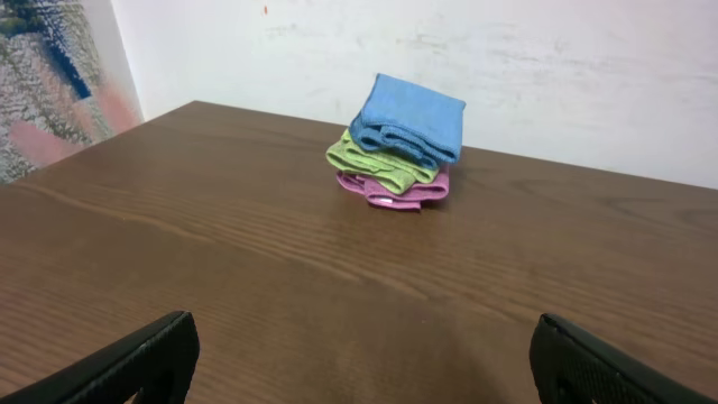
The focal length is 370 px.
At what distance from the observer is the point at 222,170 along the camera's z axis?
50.3 centimetres

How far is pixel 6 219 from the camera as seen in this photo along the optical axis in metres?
0.389

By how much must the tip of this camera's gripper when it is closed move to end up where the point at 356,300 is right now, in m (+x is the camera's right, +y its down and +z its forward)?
(-0.005, 0.052, 0.226)

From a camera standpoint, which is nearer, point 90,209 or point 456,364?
point 456,364

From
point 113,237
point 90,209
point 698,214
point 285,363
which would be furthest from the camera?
point 698,214

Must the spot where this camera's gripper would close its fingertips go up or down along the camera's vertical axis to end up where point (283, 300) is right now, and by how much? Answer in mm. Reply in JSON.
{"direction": "down", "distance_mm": 51}

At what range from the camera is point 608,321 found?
0.314 meters

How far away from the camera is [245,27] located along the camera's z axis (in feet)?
2.179

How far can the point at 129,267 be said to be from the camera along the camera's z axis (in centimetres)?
33.9

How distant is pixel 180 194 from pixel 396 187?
265 millimetres

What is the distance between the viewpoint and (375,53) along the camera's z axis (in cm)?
61.6

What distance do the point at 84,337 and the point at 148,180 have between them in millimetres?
244

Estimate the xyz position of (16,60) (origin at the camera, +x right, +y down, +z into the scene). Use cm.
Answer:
(-56.5, -23.2, 58.9)

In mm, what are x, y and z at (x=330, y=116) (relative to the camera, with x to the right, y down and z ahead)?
(-62, -164, 694)

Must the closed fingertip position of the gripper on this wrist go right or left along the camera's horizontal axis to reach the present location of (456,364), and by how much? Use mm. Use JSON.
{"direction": "right", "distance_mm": 71}

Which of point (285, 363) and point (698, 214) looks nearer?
point (285, 363)

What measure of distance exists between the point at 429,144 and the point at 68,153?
702 mm

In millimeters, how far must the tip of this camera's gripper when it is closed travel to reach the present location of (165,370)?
46

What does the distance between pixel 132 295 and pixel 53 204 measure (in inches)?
8.11

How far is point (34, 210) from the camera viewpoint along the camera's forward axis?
1.327 feet

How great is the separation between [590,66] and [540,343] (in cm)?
57.3

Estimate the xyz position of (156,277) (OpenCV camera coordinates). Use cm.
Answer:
(-18.8, 6.9, 33.0)

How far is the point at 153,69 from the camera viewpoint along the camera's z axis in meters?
0.772

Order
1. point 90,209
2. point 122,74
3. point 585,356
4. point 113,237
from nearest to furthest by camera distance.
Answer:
point 585,356 < point 113,237 < point 90,209 < point 122,74

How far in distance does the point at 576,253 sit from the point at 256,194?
37.4 cm

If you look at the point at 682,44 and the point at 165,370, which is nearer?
the point at 165,370

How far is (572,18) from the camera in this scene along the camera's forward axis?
51.0cm
